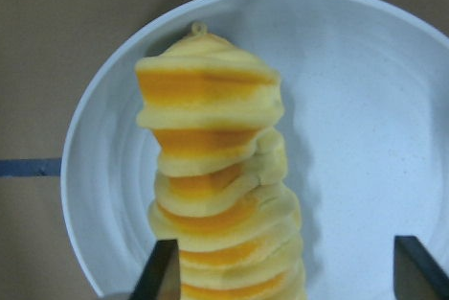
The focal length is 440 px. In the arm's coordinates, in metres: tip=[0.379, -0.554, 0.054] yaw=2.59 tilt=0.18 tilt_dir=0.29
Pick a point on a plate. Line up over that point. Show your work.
Plate: at (404, 143)
Spot straight below the gripper: (288, 220)
Error right in the image ≈ 0.051 m
Error up in the image ≈ 0.026 m
Image right, in the arm's axes = (cos(yaw), sin(yaw)) = (cos(2.59), sin(2.59)) = (-0.852, 0.524)
Image up, in the arm's axes = (-sin(yaw), cos(yaw)) = (-0.524, -0.852)
Move = error right × image right + error up × image up = 0.051 × (-0.852, 0.524) + 0.026 × (-0.524, -0.852) = (-0.057, 0.005) m
New position = tip + move = (0.379, -0.554) + (-0.057, 0.005) = (0.322, -0.549) m
Length of the move = √((-0.057)² + 0.005²) = 0.057 m
Lined up already (within 0.02 m)? 0.057 ≥ 0.02, so no
